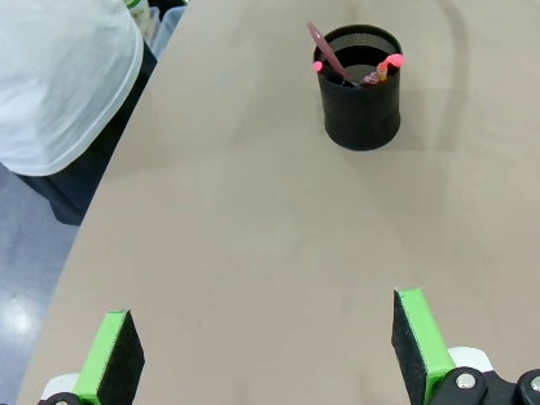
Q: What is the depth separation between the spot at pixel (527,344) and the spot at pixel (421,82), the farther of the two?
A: 0.148m.
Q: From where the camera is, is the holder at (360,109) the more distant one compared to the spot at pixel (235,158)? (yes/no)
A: No.
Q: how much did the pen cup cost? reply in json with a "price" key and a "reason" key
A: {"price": null, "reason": "can't tell the price from the photo"}
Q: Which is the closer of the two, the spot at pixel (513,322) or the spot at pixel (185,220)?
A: The spot at pixel (513,322).
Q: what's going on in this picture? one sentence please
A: a gripper with green and black jaws is over a beige table that has a black mesh cup with a few pens or similar items in it, and someone in a white top is standing at the side.
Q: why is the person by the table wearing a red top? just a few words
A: the top is white, not red
